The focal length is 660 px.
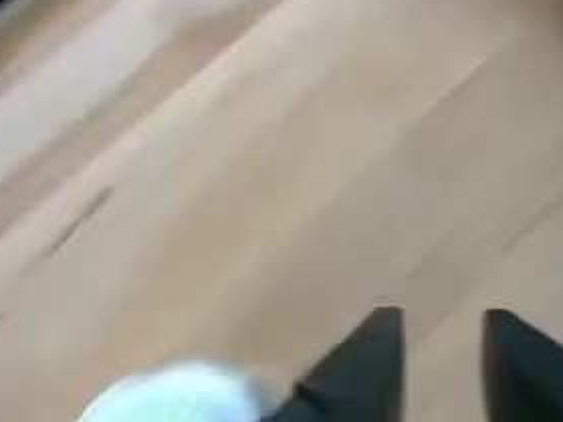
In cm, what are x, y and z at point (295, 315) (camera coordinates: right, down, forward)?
(0.7, 4.4, 27.6)

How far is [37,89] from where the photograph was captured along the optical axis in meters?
0.330

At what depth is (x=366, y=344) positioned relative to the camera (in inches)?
3.39

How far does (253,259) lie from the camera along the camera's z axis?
11.26 inches

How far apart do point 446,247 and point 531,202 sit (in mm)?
41

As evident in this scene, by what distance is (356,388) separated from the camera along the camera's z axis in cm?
7.4

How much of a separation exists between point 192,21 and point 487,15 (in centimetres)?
13.9

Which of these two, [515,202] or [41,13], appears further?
[41,13]

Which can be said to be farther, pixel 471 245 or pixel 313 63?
pixel 313 63

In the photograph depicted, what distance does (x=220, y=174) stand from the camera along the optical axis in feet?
0.982

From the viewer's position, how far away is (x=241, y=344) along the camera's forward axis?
0.277m

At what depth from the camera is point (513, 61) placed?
283 mm

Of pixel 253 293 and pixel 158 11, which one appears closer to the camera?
pixel 253 293

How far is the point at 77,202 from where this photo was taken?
0.310m

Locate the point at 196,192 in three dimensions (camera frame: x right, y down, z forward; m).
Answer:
(-0.036, -0.008, 0.299)

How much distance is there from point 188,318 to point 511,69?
0.178 meters

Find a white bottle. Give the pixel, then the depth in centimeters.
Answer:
(164, 412), 17.7 centimeters
